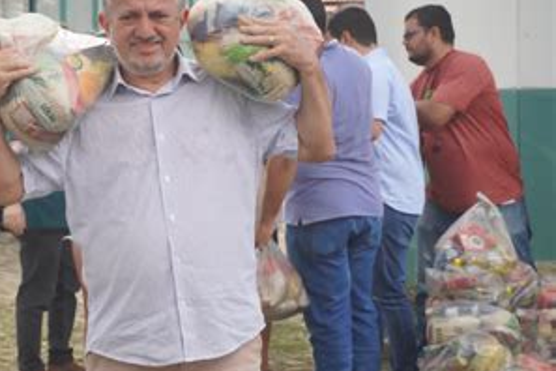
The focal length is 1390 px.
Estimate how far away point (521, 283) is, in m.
6.457
